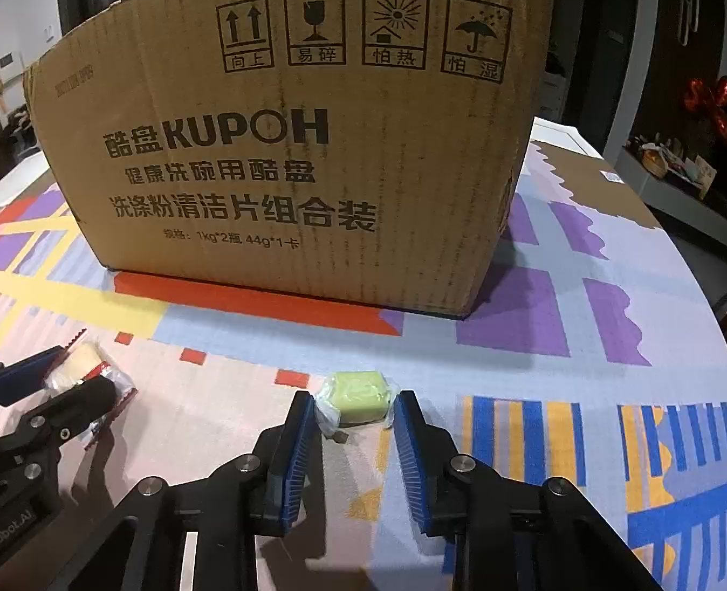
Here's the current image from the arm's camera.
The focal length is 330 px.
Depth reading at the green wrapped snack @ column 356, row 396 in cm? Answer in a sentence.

Its depth is about 11.5 centimetres.

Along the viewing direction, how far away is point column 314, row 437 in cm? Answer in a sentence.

The camera is 11.5 centimetres from point column 314, row 437.

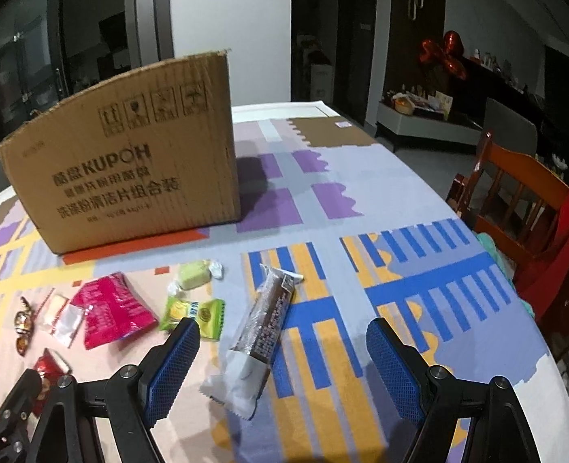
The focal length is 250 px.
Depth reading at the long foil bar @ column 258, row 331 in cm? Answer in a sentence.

Its depth is about 13.7 centimetres.

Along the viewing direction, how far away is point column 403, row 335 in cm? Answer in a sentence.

The camera is 14.6 centimetres from point column 403, row 335.

